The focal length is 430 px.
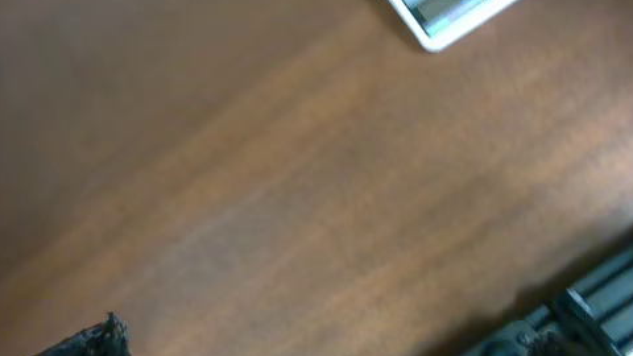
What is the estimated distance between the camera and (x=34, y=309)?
1.469 ft

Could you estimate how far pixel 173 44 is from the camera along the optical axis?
48.3cm

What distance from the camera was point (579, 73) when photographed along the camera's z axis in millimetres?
362

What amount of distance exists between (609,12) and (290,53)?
0.292 metres

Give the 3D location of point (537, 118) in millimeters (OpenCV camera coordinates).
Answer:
(190, -52, 362)

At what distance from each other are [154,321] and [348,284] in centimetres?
19.2

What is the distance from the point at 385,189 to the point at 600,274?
18.1 cm

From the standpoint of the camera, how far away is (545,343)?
3.54 inches

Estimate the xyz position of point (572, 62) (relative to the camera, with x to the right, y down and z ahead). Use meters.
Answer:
(0.223, -0.100, 0.365)

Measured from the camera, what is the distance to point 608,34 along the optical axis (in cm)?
36.3

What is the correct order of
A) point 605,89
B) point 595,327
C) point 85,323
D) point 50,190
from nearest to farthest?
point 595,327
point 605,89
point 85,323
point 50,190

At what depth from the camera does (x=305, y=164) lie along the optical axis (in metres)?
0.408

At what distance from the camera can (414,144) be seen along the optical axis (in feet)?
1.263

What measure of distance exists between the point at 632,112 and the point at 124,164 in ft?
1.575

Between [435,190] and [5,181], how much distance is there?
1.562 ft

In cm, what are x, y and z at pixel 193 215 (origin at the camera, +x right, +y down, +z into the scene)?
(-12.1, 3.7, 42.6)

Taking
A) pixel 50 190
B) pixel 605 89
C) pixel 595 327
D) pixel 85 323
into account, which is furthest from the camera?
pixel 50 190

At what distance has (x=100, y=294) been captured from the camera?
1.415ft

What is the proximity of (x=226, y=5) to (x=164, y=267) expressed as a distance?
0.284m

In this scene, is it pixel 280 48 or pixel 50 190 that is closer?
pixel 280 48

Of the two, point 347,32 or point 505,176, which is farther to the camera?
point 347,32

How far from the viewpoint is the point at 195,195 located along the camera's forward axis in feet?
1.411

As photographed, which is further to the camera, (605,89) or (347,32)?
(347,32)
